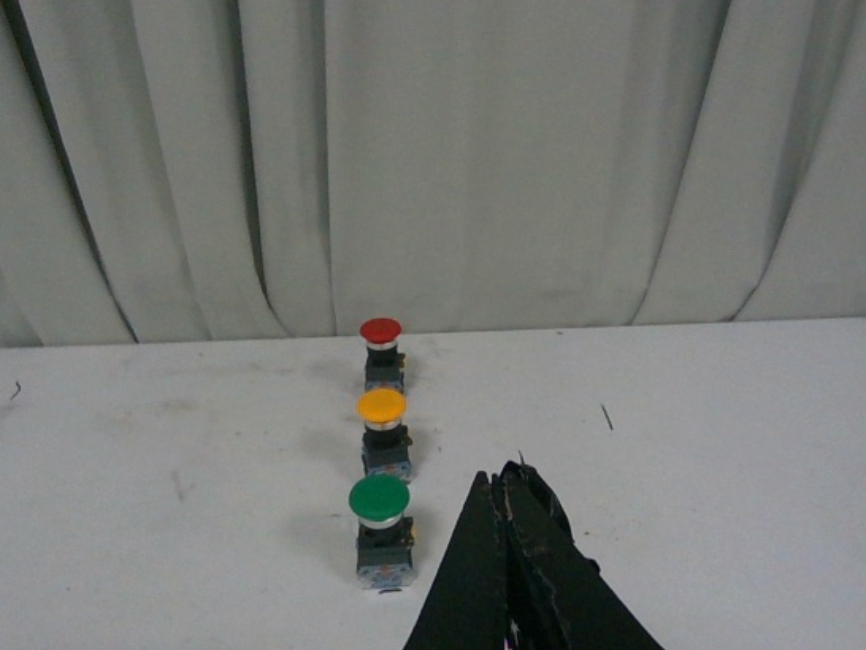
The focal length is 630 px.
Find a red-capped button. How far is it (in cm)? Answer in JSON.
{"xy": [378, 330], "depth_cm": 57.4}
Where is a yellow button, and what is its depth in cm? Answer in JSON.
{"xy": [381, 406], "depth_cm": 47.0}
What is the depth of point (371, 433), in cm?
47.3
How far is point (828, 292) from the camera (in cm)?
68.3
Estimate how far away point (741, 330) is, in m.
0.697
